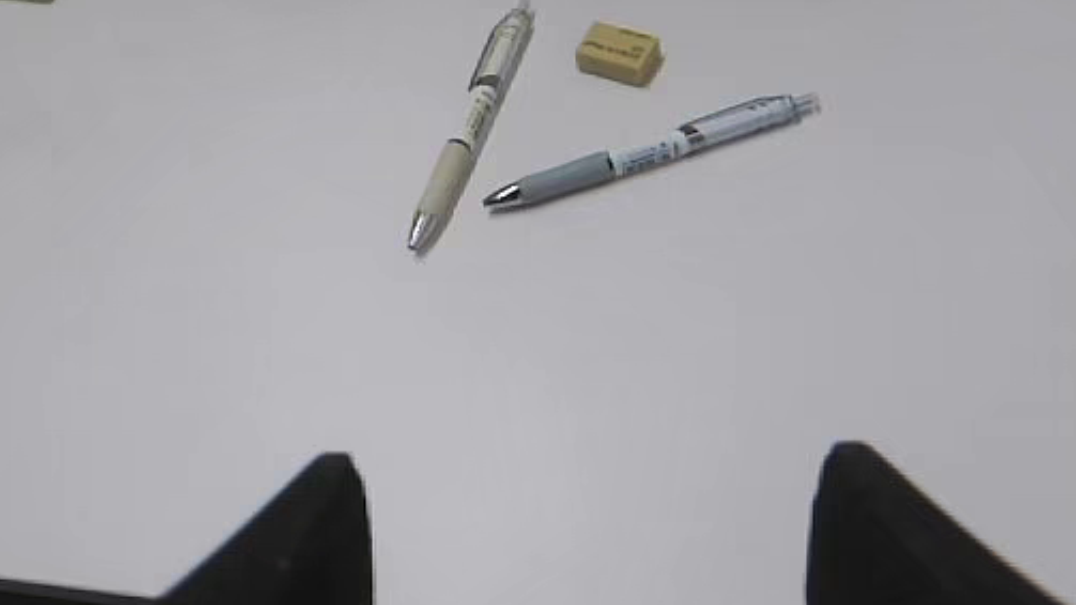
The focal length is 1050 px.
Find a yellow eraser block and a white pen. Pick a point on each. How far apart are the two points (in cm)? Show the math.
Yellow eraser block: pixel (615, 52), depth ≈ 45.0 cm
White pen: pixel (505, 45), depth ≈ 46.5 cm
Gap in the image plane ≈ 4.9 cm
Depth gap = 46.5 - 45.0 = 1.5 cm
Straight-line distance = √(gap in the image plane² + depth gap²) = √(4.9² + 1.5²) = 5.1 cm
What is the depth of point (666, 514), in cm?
34.5
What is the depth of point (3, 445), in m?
0.383
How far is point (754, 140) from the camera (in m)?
0.430
